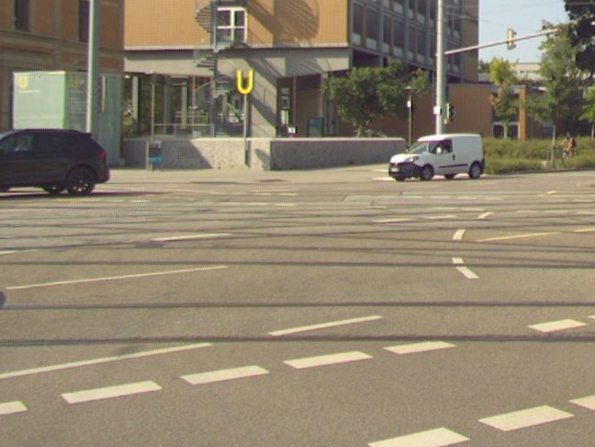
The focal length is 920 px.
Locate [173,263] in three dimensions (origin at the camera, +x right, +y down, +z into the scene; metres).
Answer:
(-1.52, 0.46, 12.58)

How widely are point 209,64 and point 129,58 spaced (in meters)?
6.52

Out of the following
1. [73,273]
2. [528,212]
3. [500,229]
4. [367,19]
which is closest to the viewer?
[73,273]

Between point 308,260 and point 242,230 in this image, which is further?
point 242,230

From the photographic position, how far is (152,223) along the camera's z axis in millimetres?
18505

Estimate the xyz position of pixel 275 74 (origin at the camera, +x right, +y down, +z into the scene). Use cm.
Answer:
(-144, -1027, 6654)

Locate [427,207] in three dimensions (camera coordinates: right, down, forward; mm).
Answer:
(2993, -331, 21277)

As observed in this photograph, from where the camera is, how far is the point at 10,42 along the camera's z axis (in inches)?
2022

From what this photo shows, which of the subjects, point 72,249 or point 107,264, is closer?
point 107,264

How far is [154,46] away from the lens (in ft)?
229

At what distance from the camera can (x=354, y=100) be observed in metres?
62.5

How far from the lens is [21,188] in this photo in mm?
24504

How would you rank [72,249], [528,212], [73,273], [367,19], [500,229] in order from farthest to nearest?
[367,19] > [528,212] > [500,229] > [72,249] > [73,273]

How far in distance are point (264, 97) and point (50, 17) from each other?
17.2 m

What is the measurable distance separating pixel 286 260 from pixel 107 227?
624 cm

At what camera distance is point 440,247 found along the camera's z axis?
13560 millimetres

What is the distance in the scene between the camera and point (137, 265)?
41.2 feet

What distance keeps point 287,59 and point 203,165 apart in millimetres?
23840

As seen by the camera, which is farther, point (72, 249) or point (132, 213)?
point (132, 213)

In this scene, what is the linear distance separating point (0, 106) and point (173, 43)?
20187 mm

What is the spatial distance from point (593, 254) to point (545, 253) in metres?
0.69

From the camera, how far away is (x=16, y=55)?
51.6 meters

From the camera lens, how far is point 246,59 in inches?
2652
